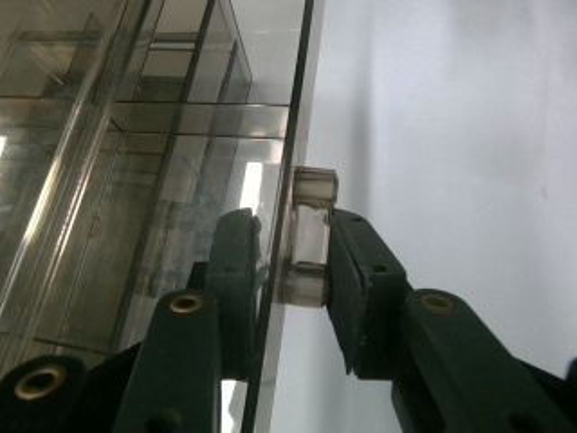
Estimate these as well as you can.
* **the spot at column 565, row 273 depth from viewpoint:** 17.6 centimetres
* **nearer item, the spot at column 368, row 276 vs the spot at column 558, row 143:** the spot at column 368, row 276
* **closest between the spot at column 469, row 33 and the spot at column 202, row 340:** the spot at column 202, row 340
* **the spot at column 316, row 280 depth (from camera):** 9.5 centimetres
